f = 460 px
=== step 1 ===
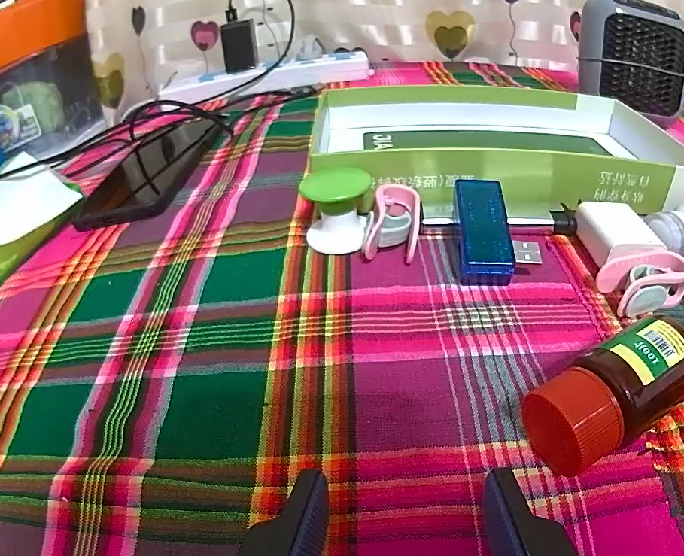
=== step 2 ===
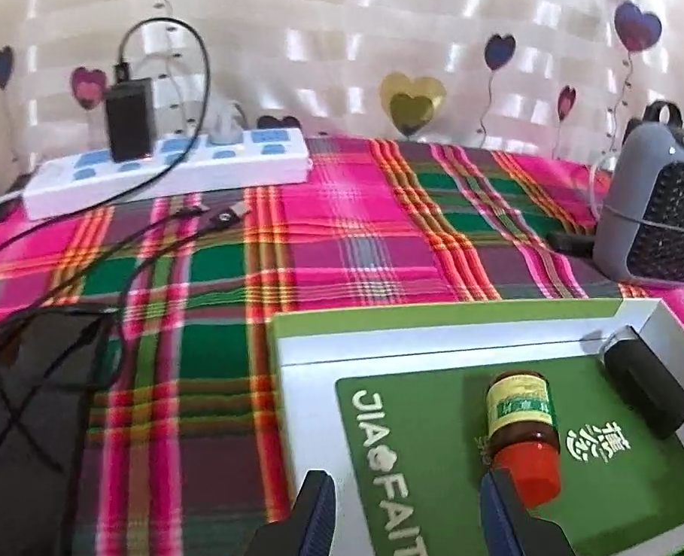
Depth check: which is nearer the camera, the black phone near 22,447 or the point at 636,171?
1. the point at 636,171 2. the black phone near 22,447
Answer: 2
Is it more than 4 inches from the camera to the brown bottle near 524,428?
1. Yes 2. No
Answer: 1
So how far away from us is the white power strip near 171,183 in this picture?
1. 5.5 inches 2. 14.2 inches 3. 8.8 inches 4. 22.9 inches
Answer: 2
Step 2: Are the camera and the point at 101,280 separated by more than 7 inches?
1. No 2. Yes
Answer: 2
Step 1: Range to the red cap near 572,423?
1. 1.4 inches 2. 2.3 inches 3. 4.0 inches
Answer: 3
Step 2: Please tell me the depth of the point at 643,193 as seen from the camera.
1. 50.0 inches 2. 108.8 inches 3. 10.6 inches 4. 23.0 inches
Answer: 3
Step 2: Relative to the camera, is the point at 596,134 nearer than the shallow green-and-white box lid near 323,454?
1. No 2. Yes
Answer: 1
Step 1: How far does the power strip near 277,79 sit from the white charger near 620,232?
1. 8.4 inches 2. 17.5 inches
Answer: 2
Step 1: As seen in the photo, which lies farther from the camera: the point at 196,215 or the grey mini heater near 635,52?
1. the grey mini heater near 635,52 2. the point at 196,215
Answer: 1
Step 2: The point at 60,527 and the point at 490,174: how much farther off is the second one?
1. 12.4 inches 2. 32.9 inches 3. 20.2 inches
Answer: 1
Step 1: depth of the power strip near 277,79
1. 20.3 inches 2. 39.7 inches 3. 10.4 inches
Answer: 1
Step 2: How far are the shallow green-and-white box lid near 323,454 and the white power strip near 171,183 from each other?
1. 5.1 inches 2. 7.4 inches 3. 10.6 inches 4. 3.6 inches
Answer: 3
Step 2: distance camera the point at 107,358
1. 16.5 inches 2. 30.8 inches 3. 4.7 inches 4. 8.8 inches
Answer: 4
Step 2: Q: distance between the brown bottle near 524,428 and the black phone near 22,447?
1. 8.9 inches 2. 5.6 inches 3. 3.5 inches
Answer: 1
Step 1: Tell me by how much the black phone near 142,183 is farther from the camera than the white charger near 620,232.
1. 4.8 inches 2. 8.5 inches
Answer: 1
